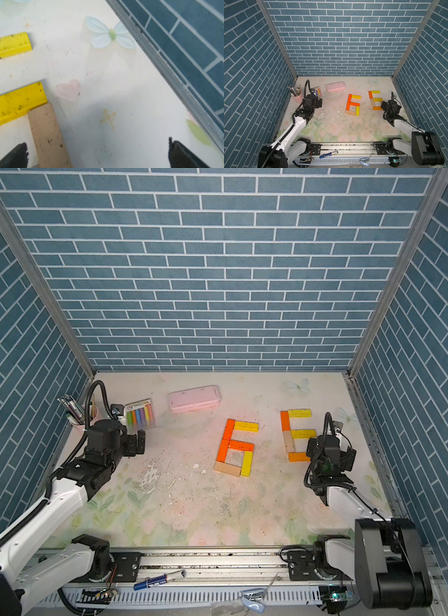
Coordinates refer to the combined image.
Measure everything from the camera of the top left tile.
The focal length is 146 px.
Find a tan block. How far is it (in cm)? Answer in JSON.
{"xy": [51, 144], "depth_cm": 16.1}
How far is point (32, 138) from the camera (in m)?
0.174
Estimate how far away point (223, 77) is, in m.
0.234
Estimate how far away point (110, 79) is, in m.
0.235
